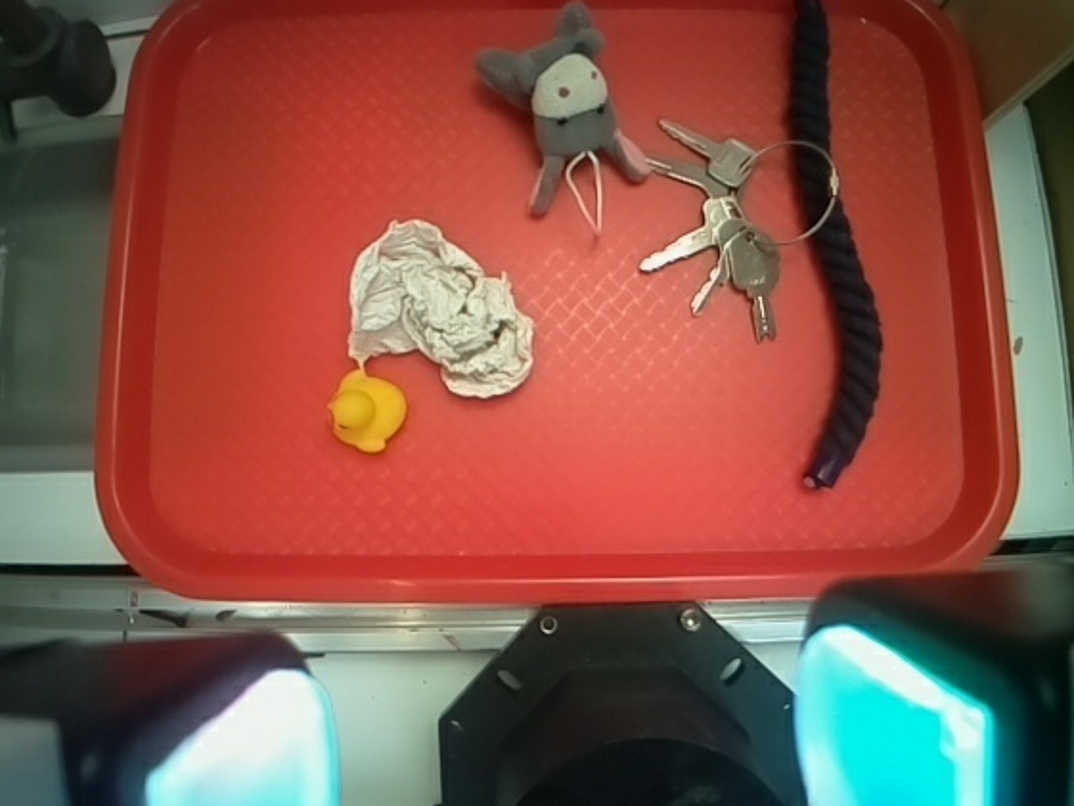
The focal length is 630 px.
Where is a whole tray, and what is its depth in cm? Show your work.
Position in the image: (565, 506)
Endpoints: (108, 287), (999, 273)
Size in pixels = √((999 - 108)² + (287 - 273)²) = 891 px
Real size ≈ 42.3 cm
Depth = focal length · real size / size in pixels = 630 · 42.3 / 891 = 29.9 cm
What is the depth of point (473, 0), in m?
0.311
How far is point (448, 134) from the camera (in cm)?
30.7
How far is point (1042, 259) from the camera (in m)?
0.311
